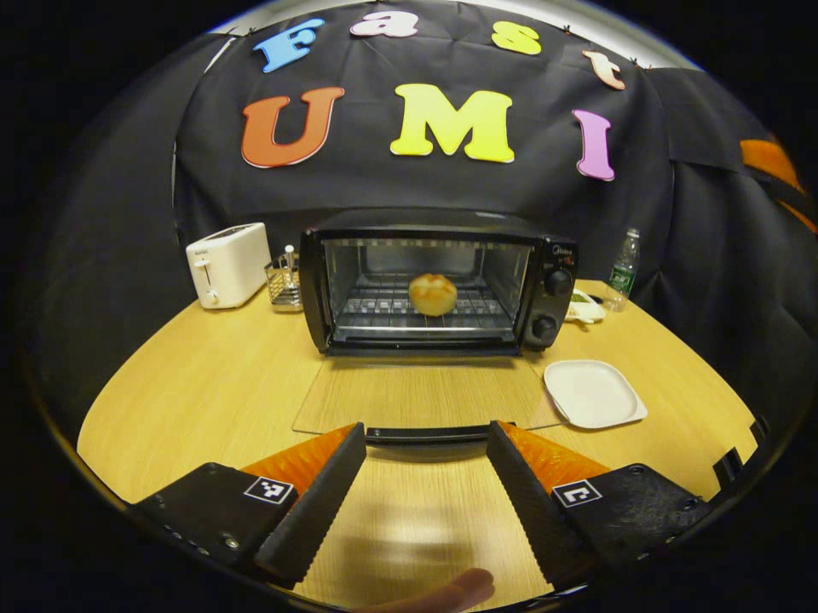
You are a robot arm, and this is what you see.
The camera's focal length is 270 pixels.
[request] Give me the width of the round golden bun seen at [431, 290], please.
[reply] approximately 2.5 inches
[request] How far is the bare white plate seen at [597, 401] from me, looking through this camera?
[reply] approximately 11.0 inches
